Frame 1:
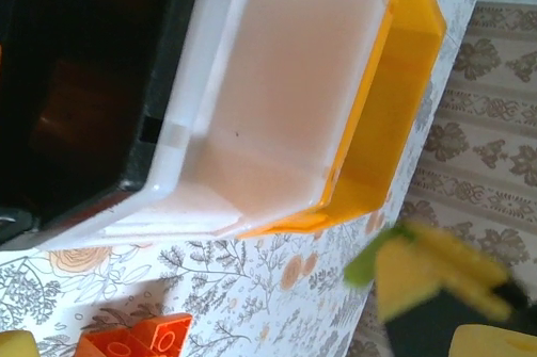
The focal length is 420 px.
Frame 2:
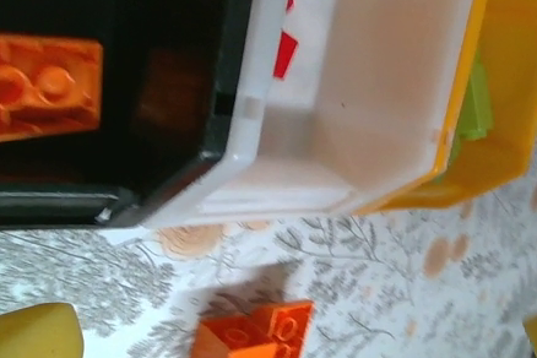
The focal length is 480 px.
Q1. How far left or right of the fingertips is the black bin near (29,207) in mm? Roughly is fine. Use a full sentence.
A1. The lateral move that lines the hand up with the black bin near (29,207) is 86 mm to the left.

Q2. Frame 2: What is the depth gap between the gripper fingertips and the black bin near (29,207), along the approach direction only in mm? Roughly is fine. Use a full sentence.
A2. The gripper's remaining advance to be level with the black bin near (29,207) is 53 mm.

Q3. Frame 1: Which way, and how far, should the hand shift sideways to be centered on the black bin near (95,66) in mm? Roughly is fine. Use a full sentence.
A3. The lateral move that lines the hand up with the black bin near (95,66) is 42 mm to the left.

